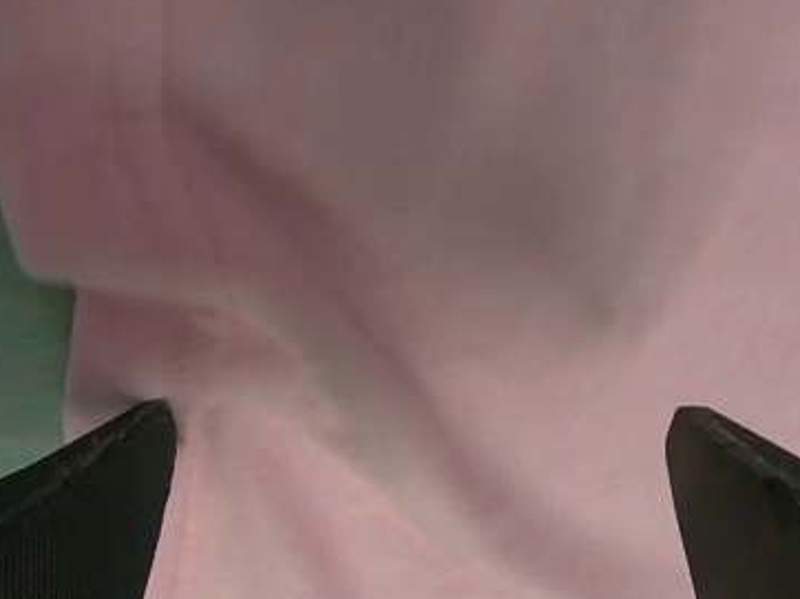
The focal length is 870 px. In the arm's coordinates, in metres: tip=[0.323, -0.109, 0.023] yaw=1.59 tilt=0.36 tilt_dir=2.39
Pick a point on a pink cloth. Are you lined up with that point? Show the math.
Pink cloth: pixel (467, 124)
Where the gripper would land: (408, 369)
Gap right in the image ≈ 0.009 m
Gap up in the image ≈ 0.048 m
Image right, in the arm's axes = (cos(yaw), sin(yaw)) = (cos(1.59), sin(1.59)) = (-0.019, 1.000)
Image up, in the arm's axes = (-sin(yaw), cos(yaw)) = (-1.000, -0.019)
Move = gap right × image right + gap up × image up = 0.009 × (-0.019, 1.000) + 0.048 × (-1.000, -0.019) = (-0.048, 0.008) m
New position = tip + move = (0.323, -0.109) + (-0.048, 0.008) = (0.275, -0.101) m
Distance to move = √((-0.048)² + 0.008²) = 0.049 m
Lined up (within 0.02 m)? 0.049 ≥ 0.02, so no
